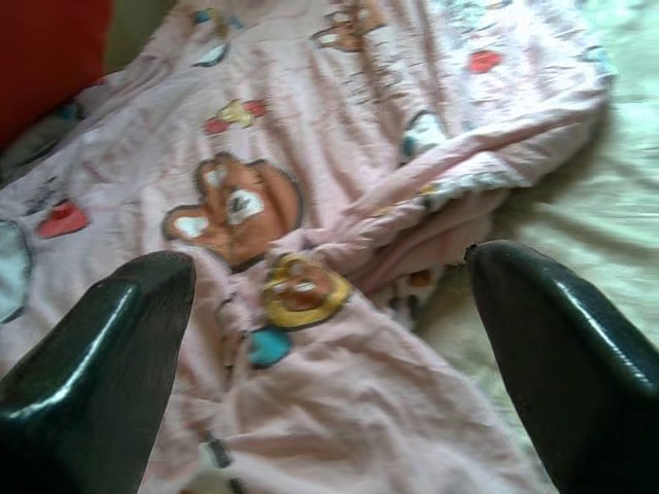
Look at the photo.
<question>For this photo, is the spot at (214, 364) or the spot at (431, 114) closer to the camera?</question>
<answer>the spot at (214, 364)</answer>
<question>Is the spot at (485, 436) farther from the camera than the spot at (173, 341), or is it the other way around?</question>
<answer>the spot at (485, 436)</answer>
<question>How far off is the spot at (129, 329) from whoever took this picture?</question>
<answer>approx. 0.066m</answer>
<question>between the spot at (167, 308) and the spot at (278, 122) which is further from camera</question>
<answer>the spot at (278, 122)</answer>
<question>Report the point-to-point distance between the spot at (485, 436) and the spot at (167, 308).</question>
<answer>approx. 0.276m</answer>
